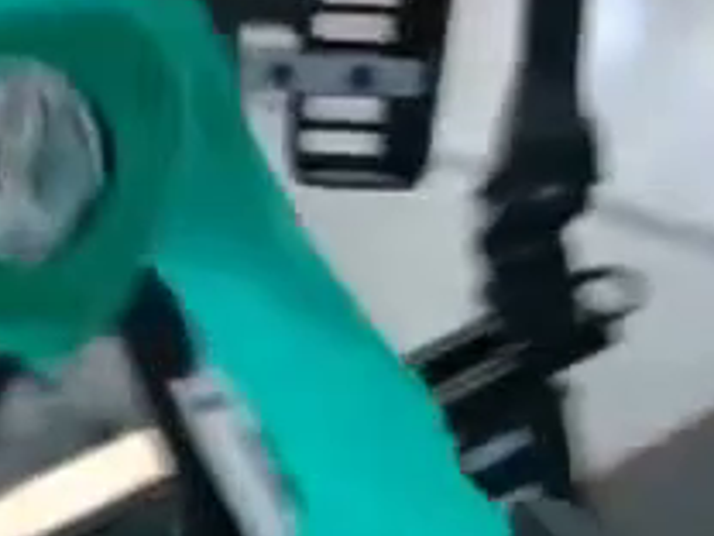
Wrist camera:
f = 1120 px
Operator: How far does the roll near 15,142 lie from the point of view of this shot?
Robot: The roll near 15,142 sits about 111 millimeters away.
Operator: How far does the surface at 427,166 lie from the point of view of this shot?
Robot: The surface at 427,166 sits about 293 millimeters away.
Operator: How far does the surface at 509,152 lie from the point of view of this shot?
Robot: The surface at 509,152 sits about 680 millimeters away.
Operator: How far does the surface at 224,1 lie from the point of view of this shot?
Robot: The surface at 224,1 sits about 245 millimeters away.
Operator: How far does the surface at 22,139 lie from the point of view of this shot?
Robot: The surface at 22,139 sits about 111 millimeters away.
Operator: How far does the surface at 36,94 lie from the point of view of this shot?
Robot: The surface at 36,94 sits about 112 millimeters away.
